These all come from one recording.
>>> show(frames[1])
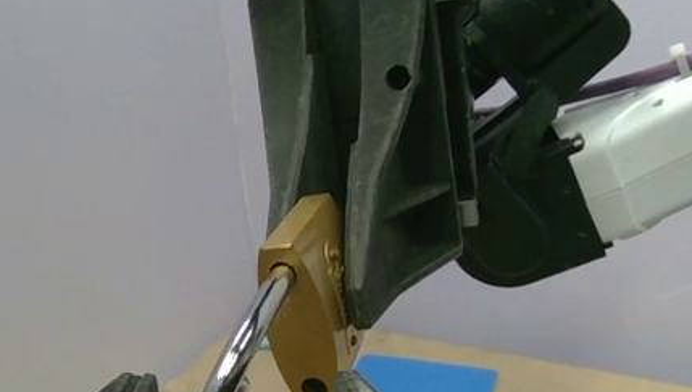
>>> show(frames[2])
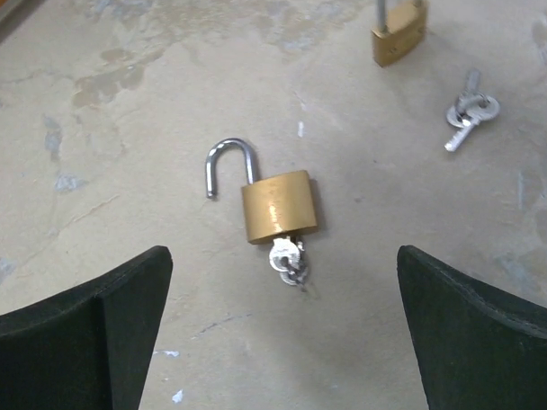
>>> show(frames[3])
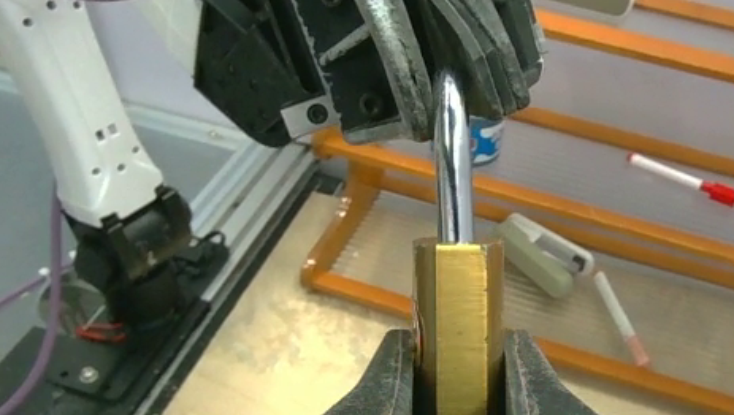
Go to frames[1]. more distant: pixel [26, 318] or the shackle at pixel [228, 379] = Pixel [26, 318].
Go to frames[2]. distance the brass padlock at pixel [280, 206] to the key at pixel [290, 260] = 1.1 inches.
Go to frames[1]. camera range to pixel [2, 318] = 24.1 inches.
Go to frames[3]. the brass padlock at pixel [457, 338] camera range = 4.8 inches.
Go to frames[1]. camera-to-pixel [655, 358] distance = 30.8 inches.
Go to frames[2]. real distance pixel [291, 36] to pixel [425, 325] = 7.5 inches.
